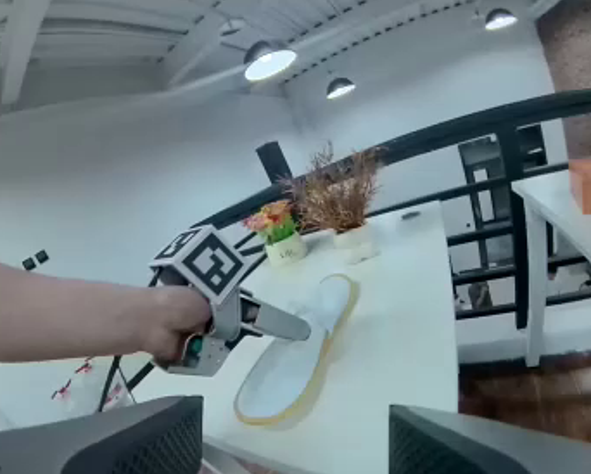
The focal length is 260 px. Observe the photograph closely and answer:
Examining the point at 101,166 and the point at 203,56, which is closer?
the point at 101,166

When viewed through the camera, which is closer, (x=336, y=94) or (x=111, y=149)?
(x=111, y=149)

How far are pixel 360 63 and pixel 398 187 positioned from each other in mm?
2735

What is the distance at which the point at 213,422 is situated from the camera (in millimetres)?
337

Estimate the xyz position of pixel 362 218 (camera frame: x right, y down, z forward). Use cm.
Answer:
(15.1, -4.3, 58.4)

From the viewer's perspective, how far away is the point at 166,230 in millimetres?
2873

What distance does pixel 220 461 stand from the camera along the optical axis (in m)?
0.50

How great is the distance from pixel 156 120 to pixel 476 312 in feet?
12.23

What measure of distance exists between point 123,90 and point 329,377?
3699mm

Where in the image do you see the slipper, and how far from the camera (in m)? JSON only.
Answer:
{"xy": [280, 360], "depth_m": 0.414}

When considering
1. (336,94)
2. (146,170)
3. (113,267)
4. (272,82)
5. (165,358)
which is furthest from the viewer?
(272,82)

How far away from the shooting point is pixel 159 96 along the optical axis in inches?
121.88

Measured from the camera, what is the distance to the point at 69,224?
6.539ft

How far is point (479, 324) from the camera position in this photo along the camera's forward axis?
1.08 metres

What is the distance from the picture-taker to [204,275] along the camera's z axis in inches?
10.88

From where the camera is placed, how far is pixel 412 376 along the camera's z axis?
0.909 feet

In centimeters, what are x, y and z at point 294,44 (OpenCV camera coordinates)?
(-3.5, -342.9, 419.7)

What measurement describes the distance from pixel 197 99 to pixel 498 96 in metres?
5.37
